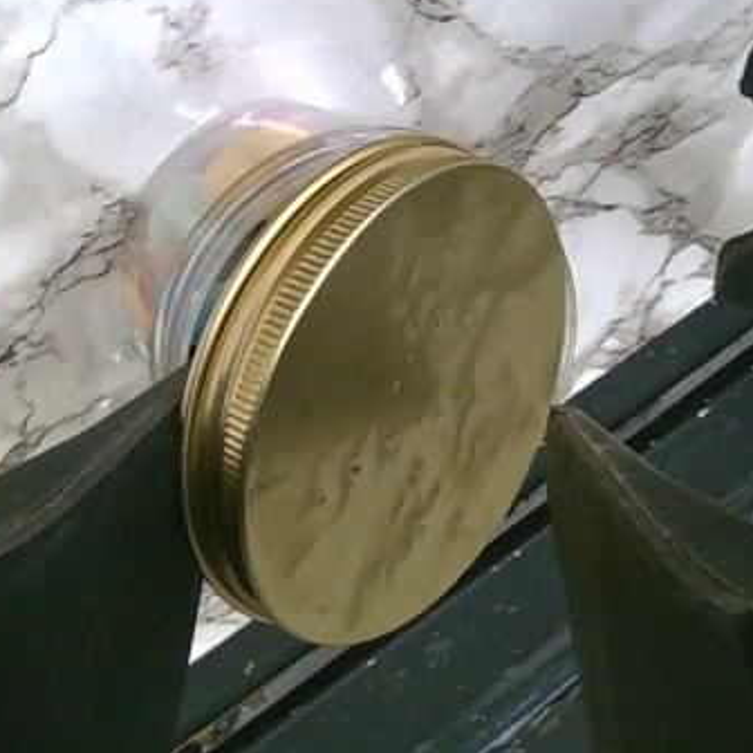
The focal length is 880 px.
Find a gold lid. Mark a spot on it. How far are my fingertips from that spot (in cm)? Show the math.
Where the fingertips would meet: pixel (371, 431), depth ≈ 14.9 cm
Gold lid: pixel (382, 355), depth ≈ 13.5 cm
Forward = object depth - fingertip depth = 13.5 - 14.9 = -1.4 cm
Right of the fingertips ≈ 0.2 cm
Down from the fingertips ≈ -1.3 cm
Distance = sqrt(forward^2 + right^2 + down^2) = sqrt((-1.4)^2 + 0.2^2 + (-1.3)^2) = 1.9 cm
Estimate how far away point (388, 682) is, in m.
0.273
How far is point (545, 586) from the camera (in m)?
0.291
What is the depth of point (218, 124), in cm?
19.8
